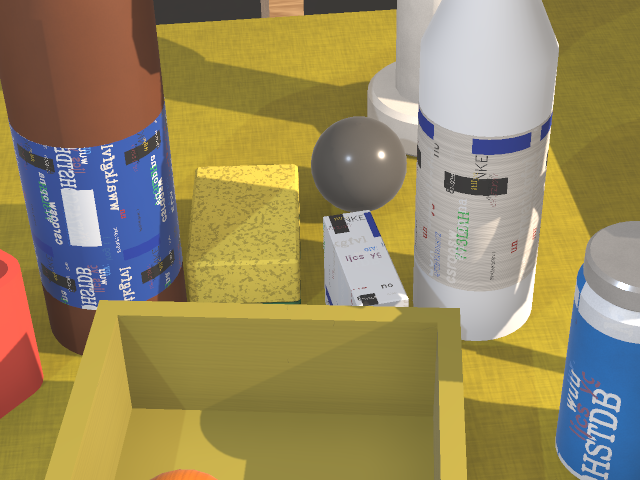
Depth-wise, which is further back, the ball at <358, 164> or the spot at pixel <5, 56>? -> the ball at <358, 164>
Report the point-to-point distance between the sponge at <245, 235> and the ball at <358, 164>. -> 9.6 cm
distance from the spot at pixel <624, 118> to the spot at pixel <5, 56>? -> 51.2 cm
